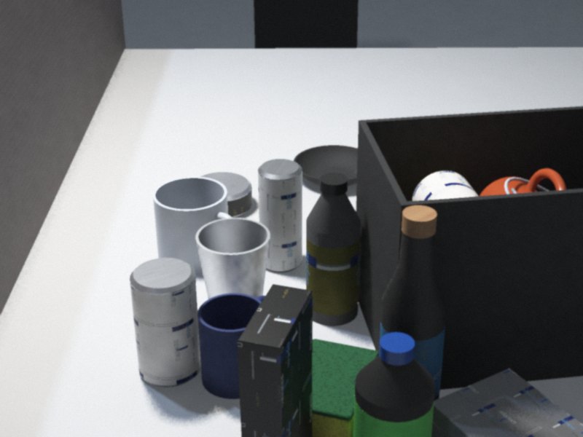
The cup at pixel <233, 266> lies at roughly 1073 millimetres from the camera.
The distance from the camera to the bowl at pixel <328, 162> comes out to 1479 millimetres.
The can at pixel <165, 321> appears at a camera distance of 984 millimetres.
Relative to the camera, point <372, 345> sits at a depth of 1089 millimetres.
In camera coordinates, point <538, 153> has a depth of 1126 millimetres.
From the viewpoint of this photo, point <287, 181> is 1160 millimetres away.
